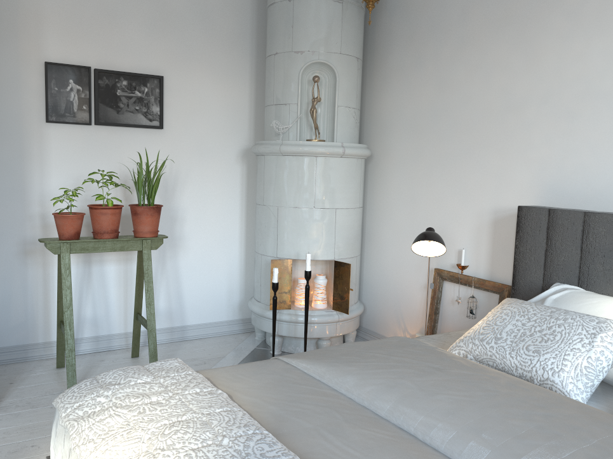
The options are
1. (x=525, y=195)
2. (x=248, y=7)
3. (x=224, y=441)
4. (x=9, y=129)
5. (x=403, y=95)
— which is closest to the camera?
(x=224, y=441)

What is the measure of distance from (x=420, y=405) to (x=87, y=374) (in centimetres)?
230

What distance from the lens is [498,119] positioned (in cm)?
292

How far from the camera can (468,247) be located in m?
3.12

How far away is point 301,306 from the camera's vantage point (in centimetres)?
352

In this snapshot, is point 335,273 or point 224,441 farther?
point 335,273

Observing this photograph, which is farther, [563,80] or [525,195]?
[525,195]

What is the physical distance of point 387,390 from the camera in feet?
5.05

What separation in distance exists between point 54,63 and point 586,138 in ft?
9.31

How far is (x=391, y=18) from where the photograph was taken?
3.62 meters

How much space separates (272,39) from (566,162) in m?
1.87

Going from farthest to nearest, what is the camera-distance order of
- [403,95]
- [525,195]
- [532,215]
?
[403,95]
[525,195]
[532,215]

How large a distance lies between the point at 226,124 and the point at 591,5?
2.26 metres

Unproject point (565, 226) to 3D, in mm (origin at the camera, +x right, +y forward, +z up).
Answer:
(1110, 2433, 11)

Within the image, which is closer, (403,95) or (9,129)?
(9,129)

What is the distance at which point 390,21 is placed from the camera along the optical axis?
11.9 ft

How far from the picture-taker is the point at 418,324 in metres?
3.48

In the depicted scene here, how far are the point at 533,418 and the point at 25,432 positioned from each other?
2125 millimetres

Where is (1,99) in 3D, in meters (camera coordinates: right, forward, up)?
(-1.70, 3.13, 0.72)

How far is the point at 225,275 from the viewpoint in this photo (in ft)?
13.0

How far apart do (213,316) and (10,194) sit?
1.51m

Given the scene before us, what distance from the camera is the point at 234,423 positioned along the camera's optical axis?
1274mm

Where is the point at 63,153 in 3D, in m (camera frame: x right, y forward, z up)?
(-1.44, 3.33, 0.45)
